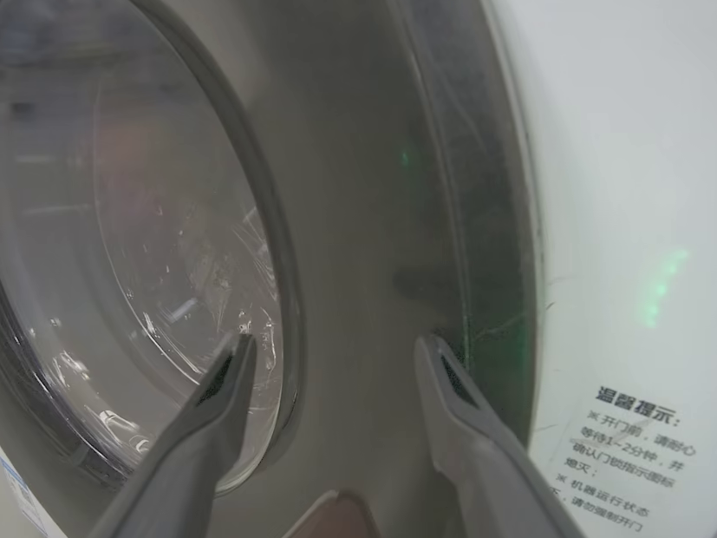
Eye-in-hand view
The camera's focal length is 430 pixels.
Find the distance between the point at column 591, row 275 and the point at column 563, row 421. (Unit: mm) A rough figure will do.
48 millimetres.
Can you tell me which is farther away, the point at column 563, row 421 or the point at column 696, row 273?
The point at column 563, row 421.
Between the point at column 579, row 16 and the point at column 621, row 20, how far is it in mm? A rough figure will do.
9 millimetres.
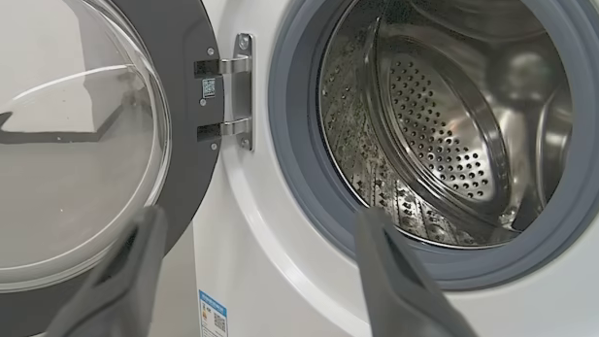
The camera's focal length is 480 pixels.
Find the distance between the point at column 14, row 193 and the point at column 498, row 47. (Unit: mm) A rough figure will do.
636 millimetres.
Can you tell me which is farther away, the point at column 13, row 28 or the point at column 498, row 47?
The point at column 498, row 47.
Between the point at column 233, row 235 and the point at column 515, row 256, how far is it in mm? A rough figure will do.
335 millimetres.
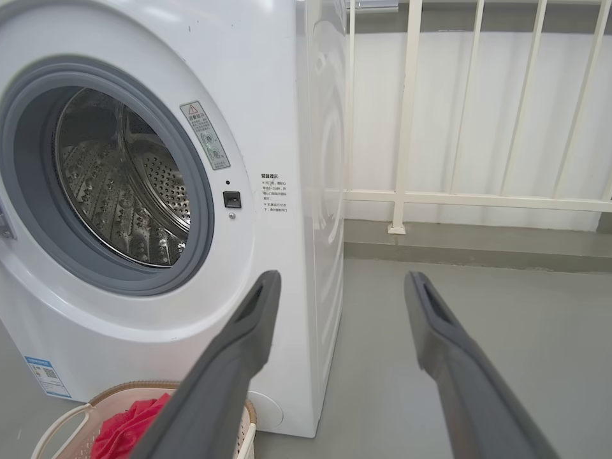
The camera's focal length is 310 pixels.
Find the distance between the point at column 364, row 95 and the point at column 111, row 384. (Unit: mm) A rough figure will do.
1048 millimetres.
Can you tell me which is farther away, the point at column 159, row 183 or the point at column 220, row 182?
The point at column 159, row 183.
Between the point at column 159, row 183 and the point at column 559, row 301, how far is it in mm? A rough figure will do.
1145 millimetres.
